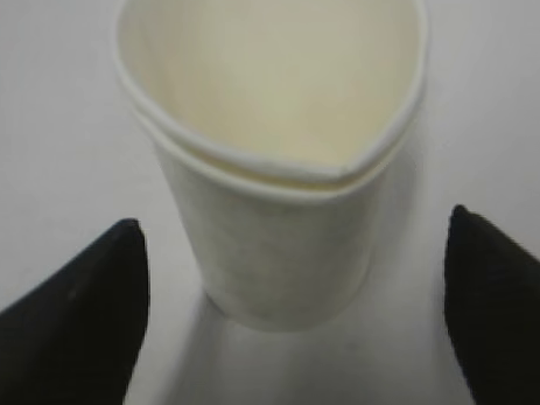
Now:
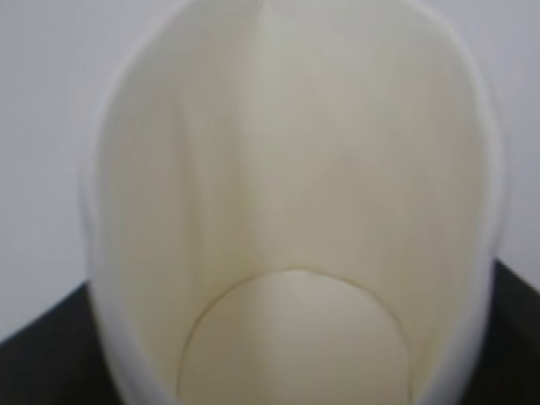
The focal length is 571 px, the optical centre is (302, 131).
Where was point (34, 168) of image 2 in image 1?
[82, 75]
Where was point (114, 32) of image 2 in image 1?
out of view
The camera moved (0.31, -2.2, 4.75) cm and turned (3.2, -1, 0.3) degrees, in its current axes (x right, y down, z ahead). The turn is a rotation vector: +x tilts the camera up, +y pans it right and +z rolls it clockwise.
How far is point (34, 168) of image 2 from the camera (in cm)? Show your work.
Same point in image 1: (82, 75)
Lens distortion: small
With the camera's turn undone = (82, 75) rotated by (-3.2, 1, -0.3) degrees = (94, 108)
Disparity in x = 94 - 34 = 60 px
Pixels from centre = 94 - 302 = -208 px
Depth = (focal length · move right - pixels from centre · move ahead) / disparity = (571 · 0.31 - (-208) · 4.75) / 60 = (177.01 - (-988)) / 60 = 1165.01 / 60 = 19.4 cm
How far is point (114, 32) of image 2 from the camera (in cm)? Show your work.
Same point in image 1: out of view, so can't triangulate
Depth by eye ≈ 25.2 cm
